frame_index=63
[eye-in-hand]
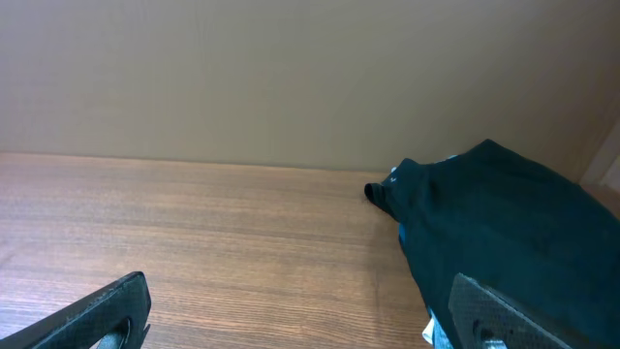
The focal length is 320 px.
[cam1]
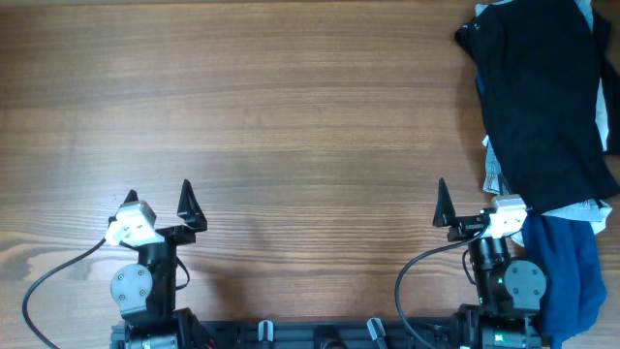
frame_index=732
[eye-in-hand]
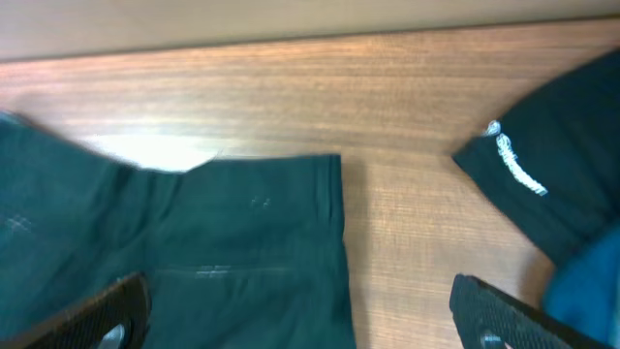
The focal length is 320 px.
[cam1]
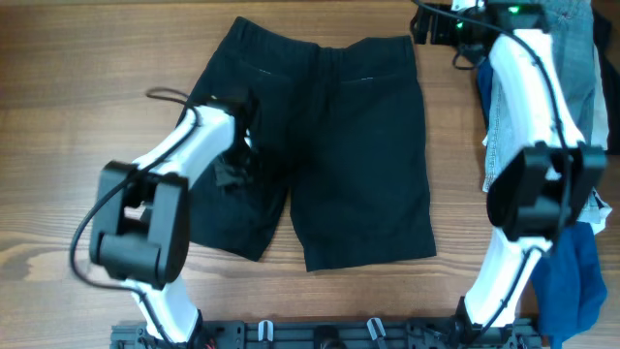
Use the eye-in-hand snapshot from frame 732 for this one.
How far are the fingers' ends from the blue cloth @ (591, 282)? 21.1 cm
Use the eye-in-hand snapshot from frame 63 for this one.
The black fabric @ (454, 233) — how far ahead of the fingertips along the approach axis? 23.5 cm
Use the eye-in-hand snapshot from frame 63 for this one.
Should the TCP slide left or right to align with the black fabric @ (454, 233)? right
